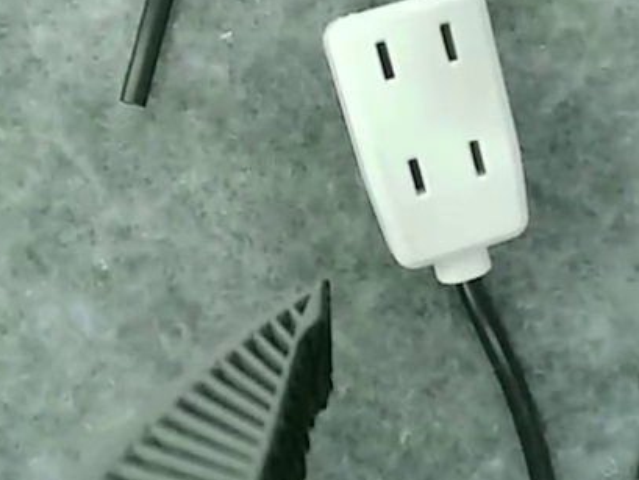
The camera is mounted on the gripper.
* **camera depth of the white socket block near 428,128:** 13 cm
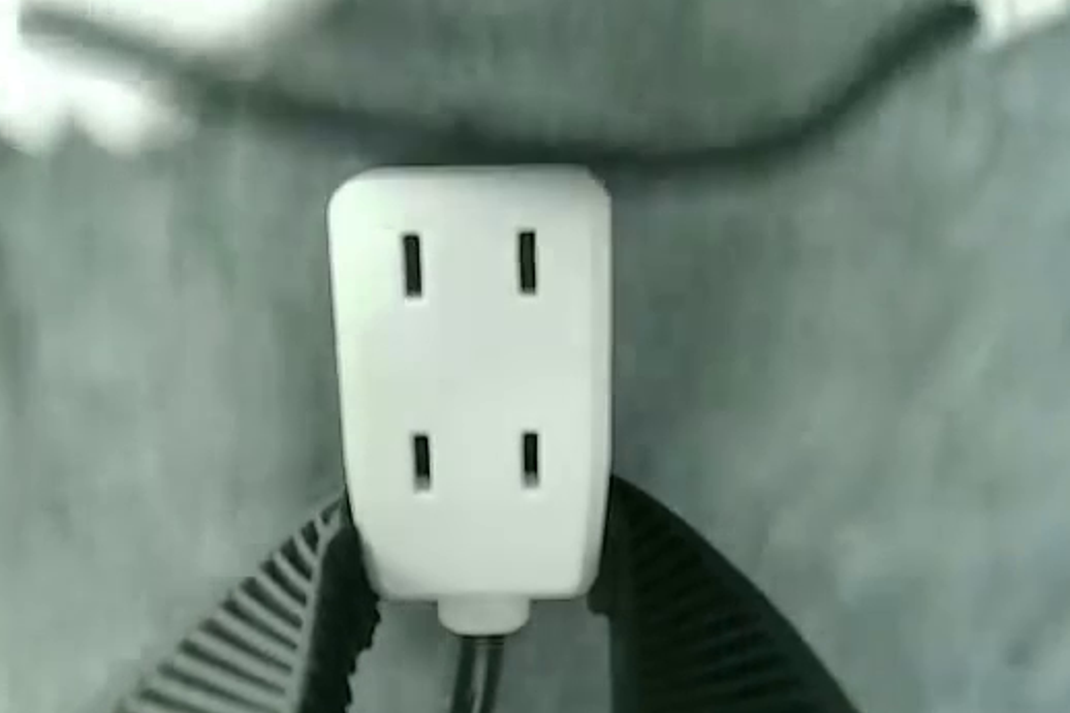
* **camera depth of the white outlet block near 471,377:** 10 cm
